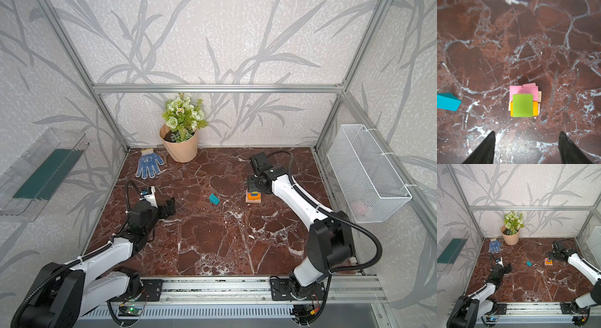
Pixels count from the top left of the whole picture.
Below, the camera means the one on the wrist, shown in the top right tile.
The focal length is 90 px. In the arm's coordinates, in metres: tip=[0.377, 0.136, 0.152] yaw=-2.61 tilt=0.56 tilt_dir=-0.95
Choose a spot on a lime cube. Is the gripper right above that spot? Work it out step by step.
Lime cube: at (523, 105)
Spot straight below the gripper: (528, 108)
Offset right in the picture ≈ -0.006 m
Offset up in the picture ≈ 0.021 m
Picture right, in the arm's axes = (cos(yaw), sin(yaw)) = (cos(-2.61), sin(-2.61)) = (-0.862, -0.507)
Picture up, in the arm's axes = (-sin(yaw), cos(yaw)) = (0.507, -0.862)
Move = offset right · picture right + offset up · picture up = -0.006 · (-0.862, -0.507) + 0.021 · (0.507, -0.862) = (0.016, -0.015) m
New position = tip + move = (0.377, 0.136) + (0.016, -0.015) = (0.393, 0.121) m
Length of the move = √(0.016² + (-0.015)²) = 0.022 m
Lined up (within 0.02 m)? 0.022 ≥ 0.02, so no
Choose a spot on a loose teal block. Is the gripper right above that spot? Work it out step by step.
Loose teal block: at (443, 101)
Spot straight below the gripper: (528, 108)
Offset right in the picture ≈ -0.201 m
Offset up in the picture ≈ 0.019 m
Picture right, in the arm's axes = (cos(yaw), sin(yaw)) = (cos(-2.61), sin(-2.61)) = (-0.862, -0.507)
Picture up, in the arm's axes = (-sin(yaw), cos(yaw)) = (0.507, -0.862)
Move = offset right · picture right + offset up · picture up = -0.201 · (-0.862, -0.507) + 0.019 · (0.507, -0.862) = (0.183, 0.086) m
New position = tip + move = (0.377, 0.136) + (0.183, 0.086) = (0.560, 0.222) m
Length of the move = √(0.183² + 0.086²) = 0.202 m
Lined up (within 0.02 m)? 0.202 ≥ 0.02, so no
